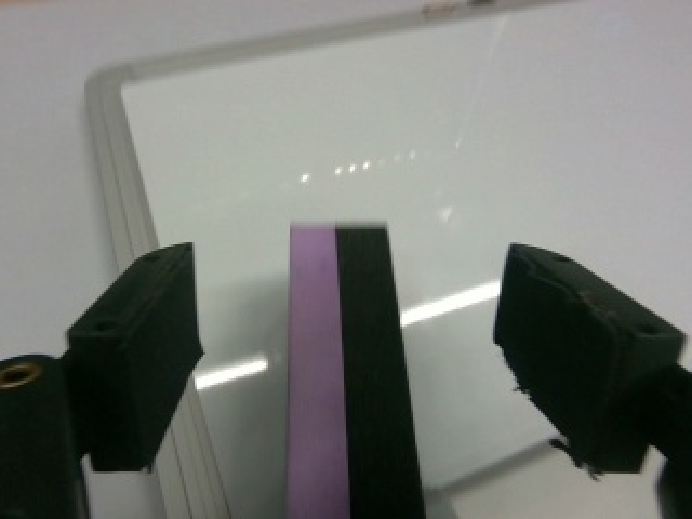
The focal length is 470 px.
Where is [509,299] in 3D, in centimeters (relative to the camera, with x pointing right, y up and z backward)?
(3.3, -0.8, -9.9)

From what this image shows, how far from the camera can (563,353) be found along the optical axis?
0.274ft

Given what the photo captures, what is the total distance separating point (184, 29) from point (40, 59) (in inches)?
3.49

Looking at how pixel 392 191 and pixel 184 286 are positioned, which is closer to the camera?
pixel 184 286

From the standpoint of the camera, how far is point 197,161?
21.5cm

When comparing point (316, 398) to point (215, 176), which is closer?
point (316, 398)

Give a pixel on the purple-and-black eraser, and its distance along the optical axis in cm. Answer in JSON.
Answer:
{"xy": [344, 368], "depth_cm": 11.0}

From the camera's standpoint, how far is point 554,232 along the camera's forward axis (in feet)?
0.687

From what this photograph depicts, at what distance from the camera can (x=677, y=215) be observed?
222 mm

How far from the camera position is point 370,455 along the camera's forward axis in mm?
100

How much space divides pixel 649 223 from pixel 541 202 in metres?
0.047

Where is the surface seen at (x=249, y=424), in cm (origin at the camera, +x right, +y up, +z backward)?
(-3.2, -5.4, -15.1)

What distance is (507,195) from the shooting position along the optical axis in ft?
0.721

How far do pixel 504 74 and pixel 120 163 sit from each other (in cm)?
21.3

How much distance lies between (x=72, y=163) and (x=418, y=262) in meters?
0.171

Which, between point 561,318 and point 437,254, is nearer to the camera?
point 561,318

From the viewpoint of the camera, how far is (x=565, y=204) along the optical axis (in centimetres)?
22.0

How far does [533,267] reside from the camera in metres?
0.092
